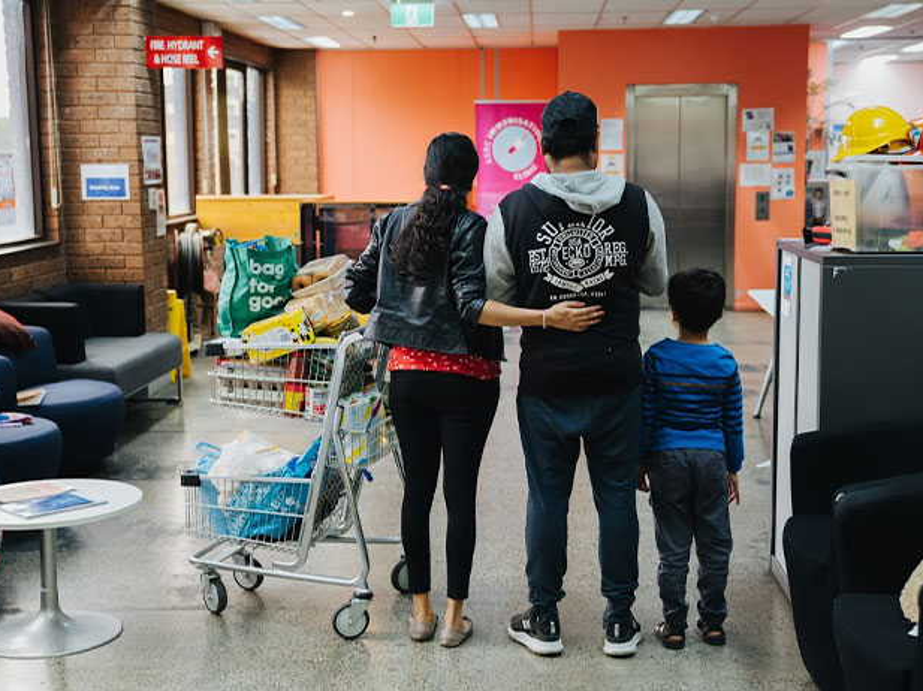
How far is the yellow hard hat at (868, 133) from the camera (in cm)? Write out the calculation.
Endpoints: (837, 147), (913, 137)
Actual size: about 25.0 cm
Size in pixels = sqrt((913 - 837)^2 + (147 - 137)^2) = 77 px
Focal length: about 1200 px
Depth = focal length * actual size / size in pixels = 1200 * 25.0 / 77 = 389.6 cm
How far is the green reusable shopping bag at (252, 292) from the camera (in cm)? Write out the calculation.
Endpoints: (234, 239), (234, 337)
Actual size: about 32.5 cm
Size in pixels = 337 - 239 = 98 px
Depth = focal length * actual size / size in pixels = 1200 * 32.5 / 98 = 398.0 cm
